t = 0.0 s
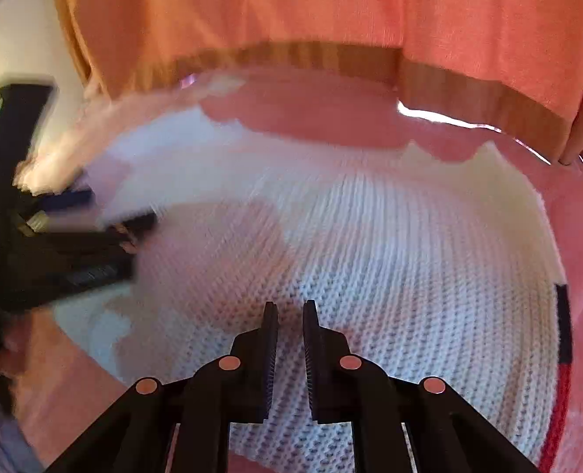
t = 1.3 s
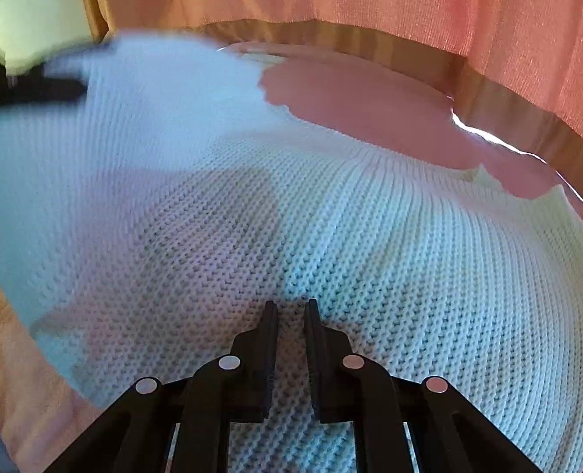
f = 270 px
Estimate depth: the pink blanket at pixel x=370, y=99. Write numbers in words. twenty-eight centimetres
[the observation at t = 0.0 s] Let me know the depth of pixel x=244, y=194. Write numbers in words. nineteen centimetres
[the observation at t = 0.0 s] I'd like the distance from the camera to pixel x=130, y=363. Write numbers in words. thirteen centimetres
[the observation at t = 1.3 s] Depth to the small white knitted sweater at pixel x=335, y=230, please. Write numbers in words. fourteen centimetres
